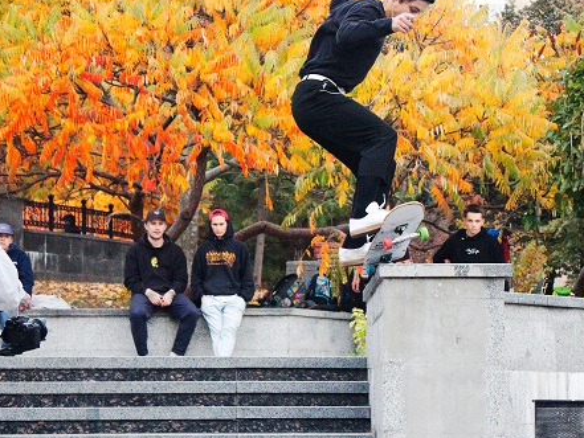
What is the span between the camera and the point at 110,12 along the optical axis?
1794 cm

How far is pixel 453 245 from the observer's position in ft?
42.4

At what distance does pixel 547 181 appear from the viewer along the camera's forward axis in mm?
21175

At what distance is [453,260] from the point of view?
1278 centimetres

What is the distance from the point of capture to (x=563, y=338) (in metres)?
11.8

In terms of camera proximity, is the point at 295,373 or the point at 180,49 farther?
the point at 180,49

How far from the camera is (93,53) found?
1768 centimetres

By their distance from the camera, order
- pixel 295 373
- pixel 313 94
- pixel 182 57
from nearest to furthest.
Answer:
pixel 313 94 < pixel 295 373 < pixel 182 57

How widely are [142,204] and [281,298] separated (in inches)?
112

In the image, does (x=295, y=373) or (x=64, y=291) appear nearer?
(x=295, y=373)

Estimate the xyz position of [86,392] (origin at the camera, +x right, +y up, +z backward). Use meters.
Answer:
(-1.47, -1.25, -10.68)

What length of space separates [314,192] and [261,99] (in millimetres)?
6856

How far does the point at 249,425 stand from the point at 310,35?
9429 mm

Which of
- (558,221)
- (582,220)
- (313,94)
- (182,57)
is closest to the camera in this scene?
(313,94)

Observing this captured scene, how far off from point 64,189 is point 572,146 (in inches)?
385

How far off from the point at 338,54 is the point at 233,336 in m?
6.71

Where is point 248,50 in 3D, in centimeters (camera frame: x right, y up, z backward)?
(-51, 198, -1753)

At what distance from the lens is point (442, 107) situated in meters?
19.3

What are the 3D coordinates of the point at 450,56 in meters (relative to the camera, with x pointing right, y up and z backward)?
(2.36, 2.42, -21.95)

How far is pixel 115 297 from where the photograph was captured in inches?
1080

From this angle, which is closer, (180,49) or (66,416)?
(66,416)

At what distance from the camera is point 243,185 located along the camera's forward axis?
34.7m

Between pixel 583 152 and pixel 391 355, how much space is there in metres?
10.6
